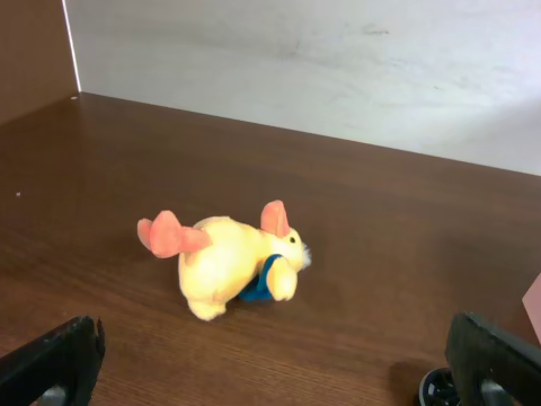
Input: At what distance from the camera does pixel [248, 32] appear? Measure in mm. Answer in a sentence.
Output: The depth of pixel [248, 32] is 567mm.
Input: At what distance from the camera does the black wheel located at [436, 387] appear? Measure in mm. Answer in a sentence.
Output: The depth of the black wheel located at [436, 387] is 232mm.
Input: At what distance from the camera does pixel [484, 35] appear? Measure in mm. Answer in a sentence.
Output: The depth of pixel [484, 35] is 483mm.
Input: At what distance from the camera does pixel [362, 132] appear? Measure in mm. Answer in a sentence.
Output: The depth of pixel [362, 132] is 599mm.
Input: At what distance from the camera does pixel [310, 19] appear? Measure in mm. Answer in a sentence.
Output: The depth of pixel [310, 19] is 534mm.
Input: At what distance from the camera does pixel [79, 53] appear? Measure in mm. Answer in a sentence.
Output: The depth of pixel [79, 53] is 664mm.
